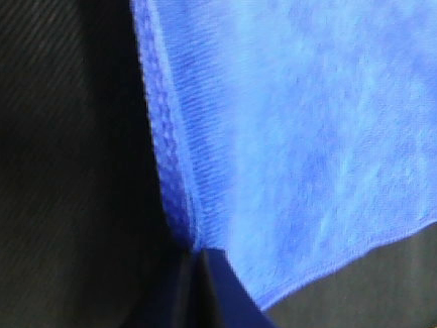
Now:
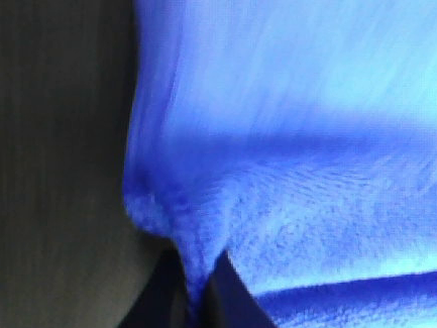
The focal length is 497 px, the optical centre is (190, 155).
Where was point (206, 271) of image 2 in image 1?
on the gripper
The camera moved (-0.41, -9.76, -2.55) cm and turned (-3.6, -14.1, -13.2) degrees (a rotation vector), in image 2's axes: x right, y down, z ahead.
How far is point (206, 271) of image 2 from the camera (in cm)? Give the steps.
Same point in image 1: it moves with the camera, so can't triangulate
Depth by eye ≈ 10.3 cm
